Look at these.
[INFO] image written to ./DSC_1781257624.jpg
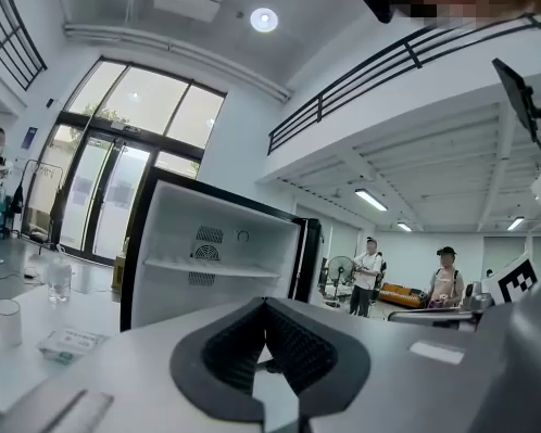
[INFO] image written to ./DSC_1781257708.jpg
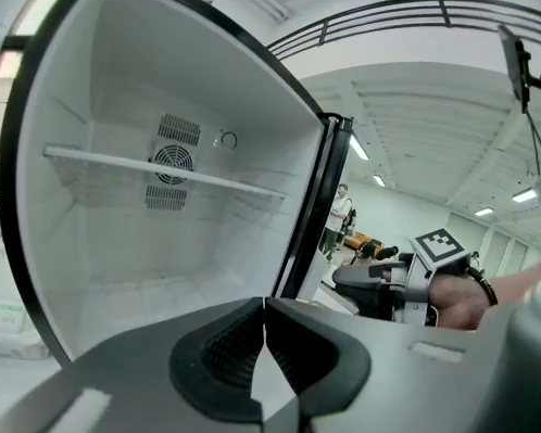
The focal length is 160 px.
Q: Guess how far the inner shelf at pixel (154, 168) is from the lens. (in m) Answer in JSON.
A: {"estimate_m": 0.15}
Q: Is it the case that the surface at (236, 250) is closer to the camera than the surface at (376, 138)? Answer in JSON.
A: {"estimate": true}
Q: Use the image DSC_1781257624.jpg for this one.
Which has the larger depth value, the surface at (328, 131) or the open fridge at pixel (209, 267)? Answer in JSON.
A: {"estimate": "surface at (328, 131)"}
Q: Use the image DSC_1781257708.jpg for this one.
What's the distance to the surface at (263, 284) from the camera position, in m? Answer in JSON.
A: {"estimate_m": 0.36}
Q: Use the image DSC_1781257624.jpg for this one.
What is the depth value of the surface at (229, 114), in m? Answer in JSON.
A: {"estimate_m": 3.25}
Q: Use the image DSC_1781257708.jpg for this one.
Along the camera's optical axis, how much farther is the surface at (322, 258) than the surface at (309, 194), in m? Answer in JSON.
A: {"estimate_m": 0.05}
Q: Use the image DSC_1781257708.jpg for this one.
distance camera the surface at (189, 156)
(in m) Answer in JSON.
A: {"estimate_m": 0.32}
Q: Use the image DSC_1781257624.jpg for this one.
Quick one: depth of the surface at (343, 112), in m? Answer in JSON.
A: {"estimate_m": 1.78}
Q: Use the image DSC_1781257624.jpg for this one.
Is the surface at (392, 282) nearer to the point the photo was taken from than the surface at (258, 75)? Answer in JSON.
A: {"estimate": false}
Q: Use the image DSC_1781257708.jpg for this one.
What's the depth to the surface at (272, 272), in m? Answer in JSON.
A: {"estimate_m": 0.35}
